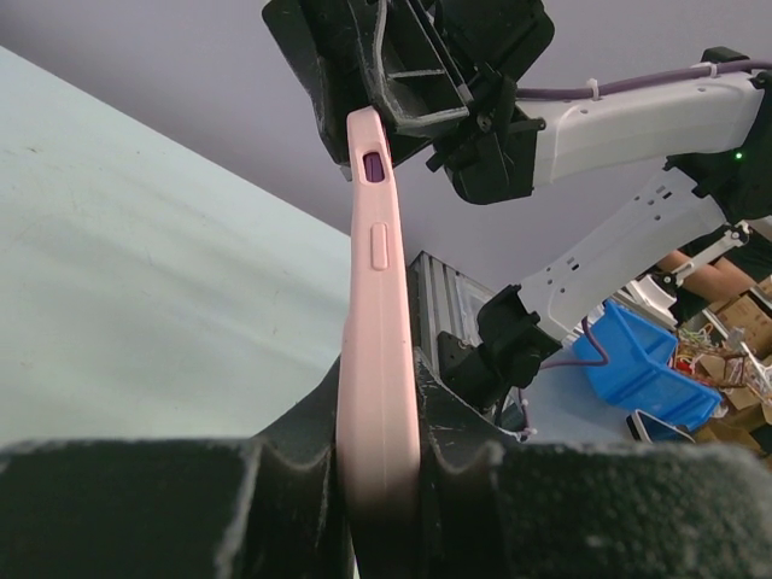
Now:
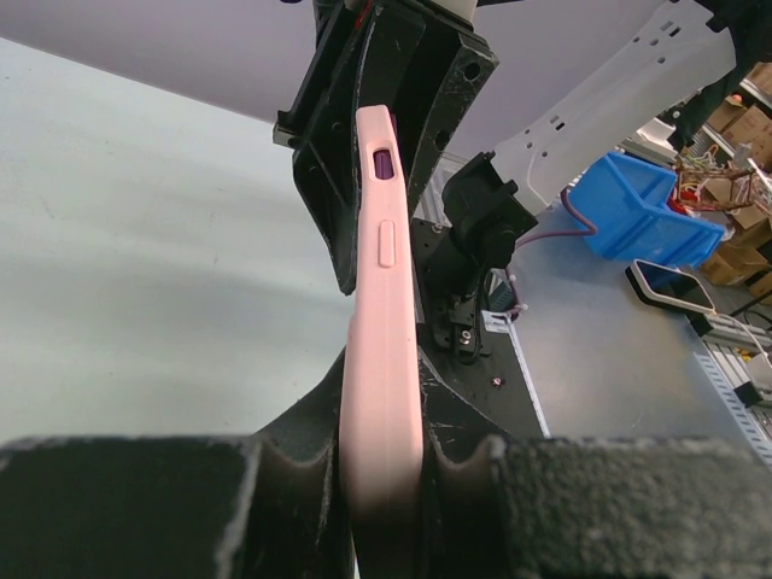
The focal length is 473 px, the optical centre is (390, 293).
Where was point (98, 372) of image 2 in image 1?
[165, 404]
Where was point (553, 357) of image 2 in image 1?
hidden
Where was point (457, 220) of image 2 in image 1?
[489, 340]
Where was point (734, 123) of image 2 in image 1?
[727, 307]
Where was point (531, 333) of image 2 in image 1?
hidden
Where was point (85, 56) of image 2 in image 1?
[194, 145]
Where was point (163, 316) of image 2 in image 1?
[225, 368]
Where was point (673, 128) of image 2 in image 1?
[674, 299]
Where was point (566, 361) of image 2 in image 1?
hidden
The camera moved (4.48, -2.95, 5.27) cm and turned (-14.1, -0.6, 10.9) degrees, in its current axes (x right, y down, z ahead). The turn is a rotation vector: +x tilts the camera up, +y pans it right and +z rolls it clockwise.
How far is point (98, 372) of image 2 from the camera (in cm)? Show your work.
In image 1: (165, 404)
Lens distortion: small
With the camera's turn undone = (165, 404) rotated by (14.1, 0.6, -10.9) degrees = (192, 324)
Disparity in x = 192 − 98 = 94 px
Pixels from centre = 192 − 390 = -198 px
Depth = (focal length × move right − pixels from centre × move ahead) / disparity = (473 × 4.48 − (-198) × 5.27) / 94 = (2119.04 − (-1043.46)) / 94 = 3162.5 / 94 = 33.6 cm
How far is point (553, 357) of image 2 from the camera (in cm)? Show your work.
In image 1: hidden, so can't triangulate
Depth by eye ≈ 54.6 cm
